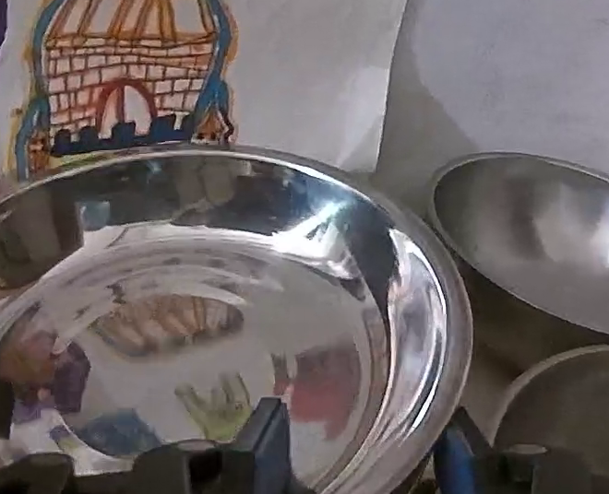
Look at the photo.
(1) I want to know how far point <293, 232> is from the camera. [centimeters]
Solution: 20.8
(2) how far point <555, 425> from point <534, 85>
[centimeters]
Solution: 16.8
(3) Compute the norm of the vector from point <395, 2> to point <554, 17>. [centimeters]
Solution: 7.5
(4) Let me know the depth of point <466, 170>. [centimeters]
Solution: 28.0
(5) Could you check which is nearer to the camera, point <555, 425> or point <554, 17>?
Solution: point <555, 425>
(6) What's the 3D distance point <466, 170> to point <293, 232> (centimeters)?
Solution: 10.5
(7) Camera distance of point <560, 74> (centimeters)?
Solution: 28.5
